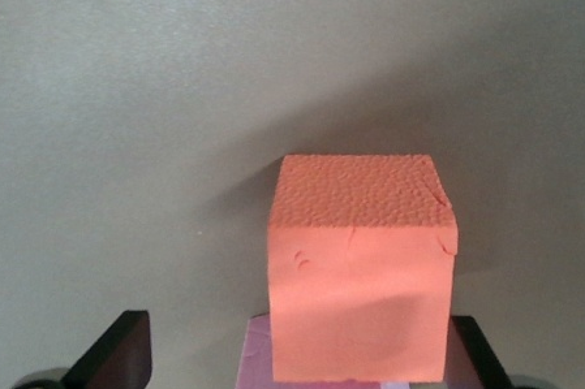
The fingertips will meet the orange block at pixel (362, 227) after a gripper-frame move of 0.020 m to the right, 0.040 m up and 0.006 m back.
